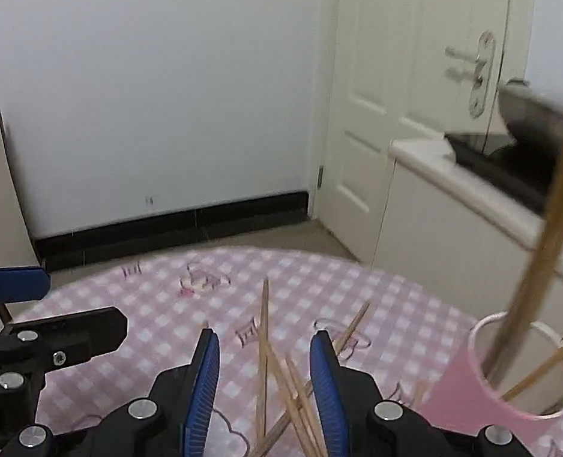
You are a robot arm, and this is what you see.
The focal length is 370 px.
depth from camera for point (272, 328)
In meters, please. 0.324 meters
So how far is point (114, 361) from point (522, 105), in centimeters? 60.8 centimeters
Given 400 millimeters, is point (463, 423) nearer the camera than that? yes
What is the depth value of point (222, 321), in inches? 12.9 inches
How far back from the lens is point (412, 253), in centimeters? 58.6 centimeters
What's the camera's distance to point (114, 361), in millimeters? 273 millimeters
